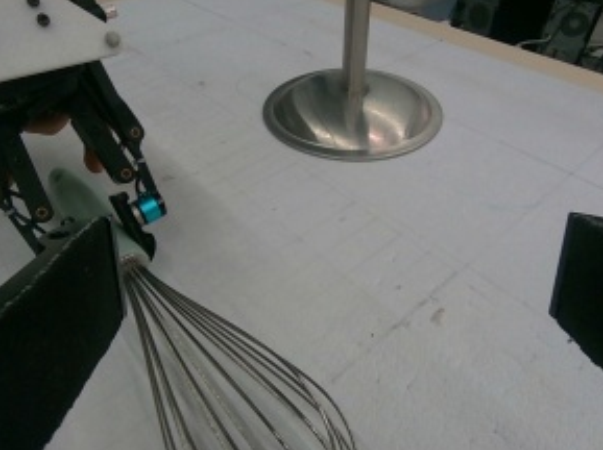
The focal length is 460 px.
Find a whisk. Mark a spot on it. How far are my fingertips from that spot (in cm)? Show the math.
Where the fingertips would meet: pixel (323, 238), depth ≈ 11.2 cm
Whisk: pixel (243, 409), depth ≈ 19.7 cm
Ahead = object depth - fingertip depth = 19.7 - 11.2 = 8.5 cm
Right of the fingertips ≈ -2.8 cm
Down from the fingertips ≈ 8.0 cm
Distance = √(ahead² + right² + down²) = √(8.5² + (-2.8)² + 8.0²) = 12.0 cm
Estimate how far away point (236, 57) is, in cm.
47.1
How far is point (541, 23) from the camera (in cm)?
166.5
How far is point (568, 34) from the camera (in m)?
1.52
